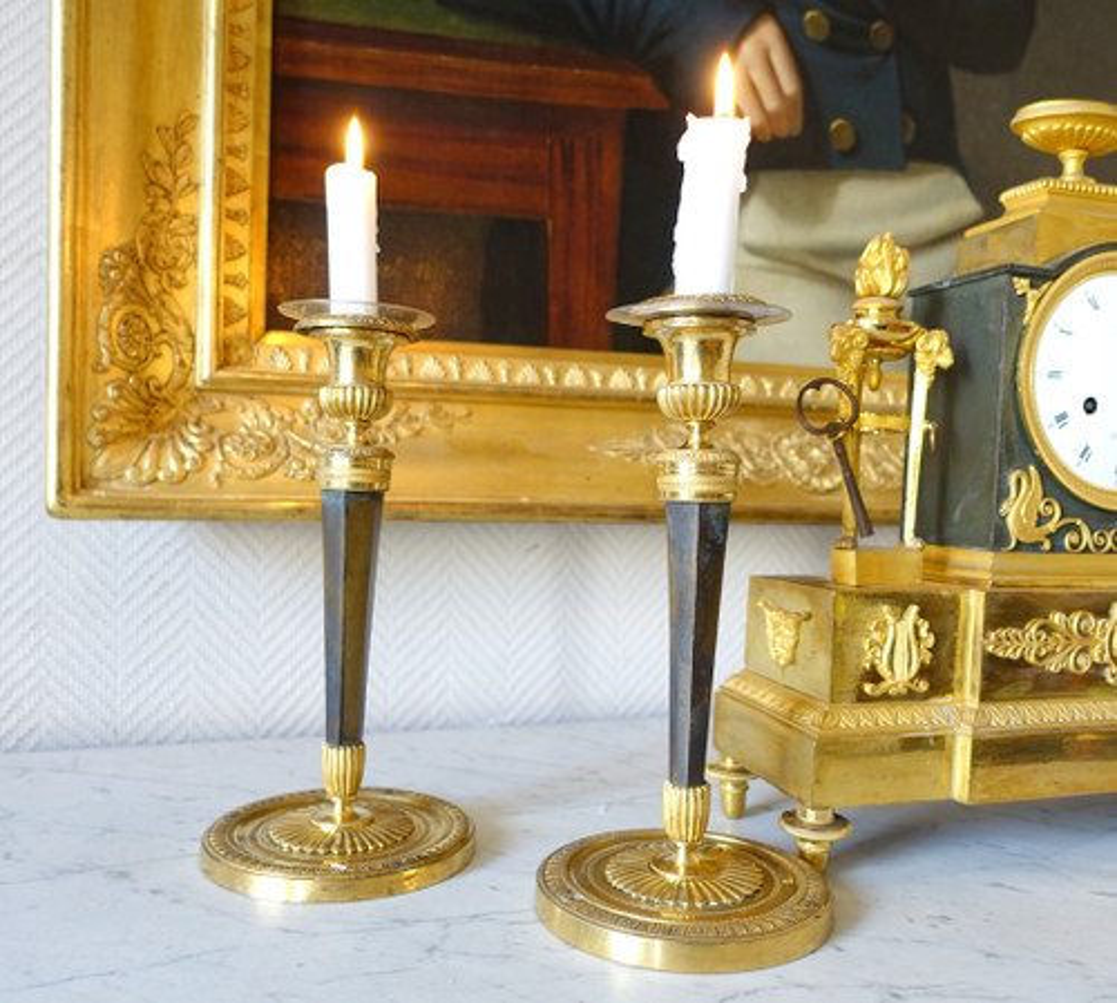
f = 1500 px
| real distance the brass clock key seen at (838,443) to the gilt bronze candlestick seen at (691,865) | 21.0 centimetres. |
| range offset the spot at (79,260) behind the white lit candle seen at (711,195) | 19.3 centimetres. |
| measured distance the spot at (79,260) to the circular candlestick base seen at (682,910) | 46.3 centimetres. |
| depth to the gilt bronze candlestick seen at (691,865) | 62.9 centimetres. |
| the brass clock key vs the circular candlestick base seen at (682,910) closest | The circular candlestick base. |
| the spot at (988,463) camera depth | 70.6 centimetres. |
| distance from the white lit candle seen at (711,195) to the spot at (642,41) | 33.7 centimetres. |
